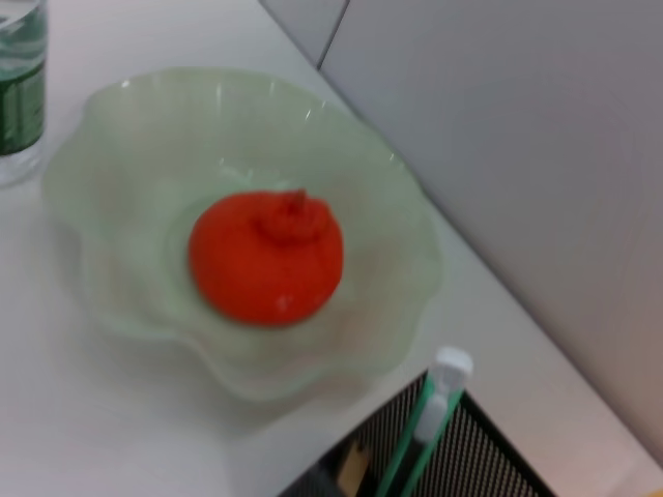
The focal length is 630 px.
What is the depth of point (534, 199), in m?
0.418
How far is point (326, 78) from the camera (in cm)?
52.0
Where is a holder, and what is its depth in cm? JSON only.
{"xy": [477, 456], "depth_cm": 27.1}
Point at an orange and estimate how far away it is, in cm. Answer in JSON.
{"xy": [266, 256], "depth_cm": 33.6}
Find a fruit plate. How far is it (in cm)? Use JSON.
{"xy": [125, 115], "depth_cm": 36.0}
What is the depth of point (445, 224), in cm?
47.4
